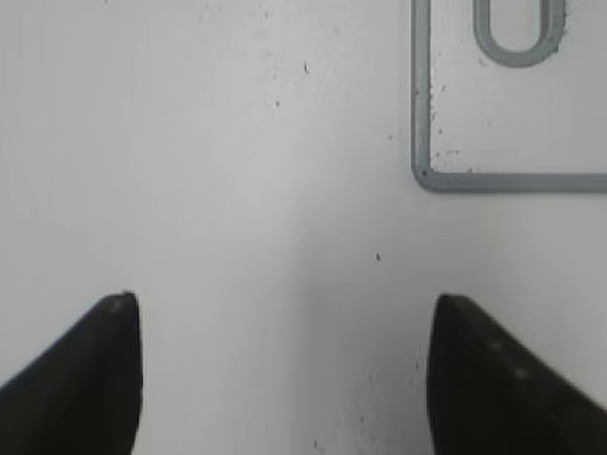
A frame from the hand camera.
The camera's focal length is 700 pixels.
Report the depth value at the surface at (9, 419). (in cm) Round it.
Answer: 8 cm
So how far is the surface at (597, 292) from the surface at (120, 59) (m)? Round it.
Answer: 0.25 m
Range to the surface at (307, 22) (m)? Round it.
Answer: 0.34 m
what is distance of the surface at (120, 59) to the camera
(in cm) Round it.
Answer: 34 cm
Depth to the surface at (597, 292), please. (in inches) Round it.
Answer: 13 in
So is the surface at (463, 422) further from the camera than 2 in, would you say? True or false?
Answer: true
